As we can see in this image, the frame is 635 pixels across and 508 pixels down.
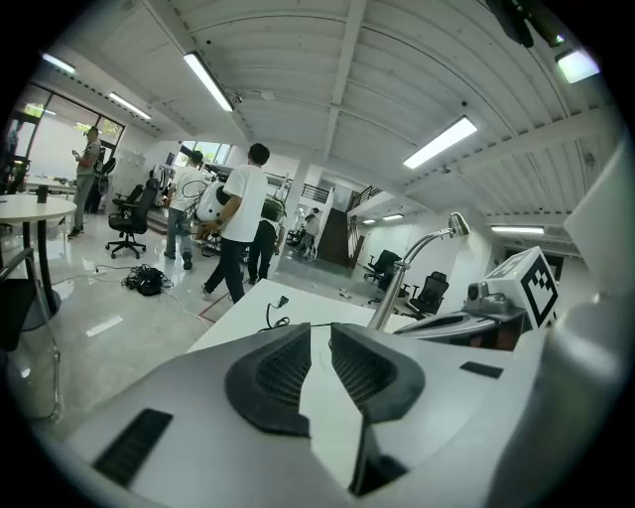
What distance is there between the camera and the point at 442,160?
5.622 feet

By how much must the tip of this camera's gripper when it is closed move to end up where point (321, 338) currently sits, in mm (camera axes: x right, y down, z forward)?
(3, 172, 240)

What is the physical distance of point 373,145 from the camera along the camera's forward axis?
7.008 feet

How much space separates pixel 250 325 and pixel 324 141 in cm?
313.7

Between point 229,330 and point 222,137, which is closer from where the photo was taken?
point 229,330

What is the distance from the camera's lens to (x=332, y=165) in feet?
9.592

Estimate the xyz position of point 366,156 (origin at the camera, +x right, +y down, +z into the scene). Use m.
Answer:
(0.938, -1.828, 2.517)

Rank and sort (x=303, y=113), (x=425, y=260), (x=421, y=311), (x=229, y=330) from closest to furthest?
(x=229, y=330)
(x=303, y=113)
(x=421, y=311)
(x=425, y=260)

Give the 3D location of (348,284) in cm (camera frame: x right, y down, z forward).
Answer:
(73.1, 79.0, 344.4)

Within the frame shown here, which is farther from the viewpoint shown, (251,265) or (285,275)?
(285,275)

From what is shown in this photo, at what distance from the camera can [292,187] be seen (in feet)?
9.755

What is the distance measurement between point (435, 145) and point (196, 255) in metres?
3.799

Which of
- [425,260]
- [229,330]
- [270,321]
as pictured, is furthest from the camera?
[425,260]

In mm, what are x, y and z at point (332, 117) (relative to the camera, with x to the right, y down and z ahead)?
(206, -1838, 1640)

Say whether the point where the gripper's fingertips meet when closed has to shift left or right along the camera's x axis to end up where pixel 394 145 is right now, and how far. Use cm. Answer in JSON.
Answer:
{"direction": "right", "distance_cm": 121.0}

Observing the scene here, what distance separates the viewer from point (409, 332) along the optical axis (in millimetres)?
127

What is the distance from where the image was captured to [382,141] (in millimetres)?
1957

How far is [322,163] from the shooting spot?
291.3 cm

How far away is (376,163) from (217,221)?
9.676 feet

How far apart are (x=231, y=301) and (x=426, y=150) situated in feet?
9.467

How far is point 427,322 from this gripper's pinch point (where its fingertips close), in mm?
131

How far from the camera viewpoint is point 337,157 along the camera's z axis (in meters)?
2.884

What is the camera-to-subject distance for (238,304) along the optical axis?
0.373 meters

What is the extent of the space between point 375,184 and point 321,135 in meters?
1.514

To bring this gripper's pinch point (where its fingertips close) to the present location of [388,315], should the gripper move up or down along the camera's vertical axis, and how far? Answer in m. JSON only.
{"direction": "down", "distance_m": 0.090}

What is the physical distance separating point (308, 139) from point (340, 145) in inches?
26.17

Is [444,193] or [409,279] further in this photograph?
[409,279]
